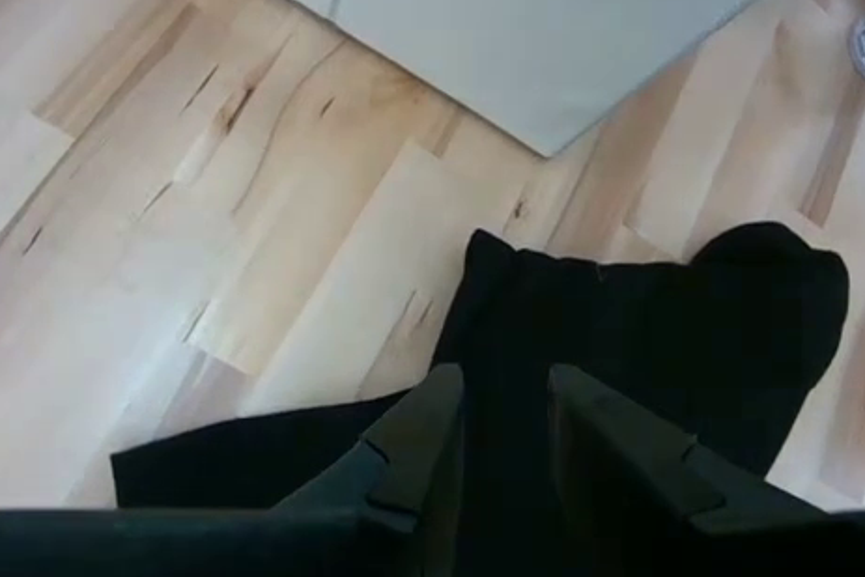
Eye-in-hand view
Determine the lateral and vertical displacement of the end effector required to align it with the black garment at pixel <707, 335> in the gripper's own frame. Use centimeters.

right by 13.5 cm, down by 8.8 cm

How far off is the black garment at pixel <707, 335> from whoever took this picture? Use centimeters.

34.0 cm

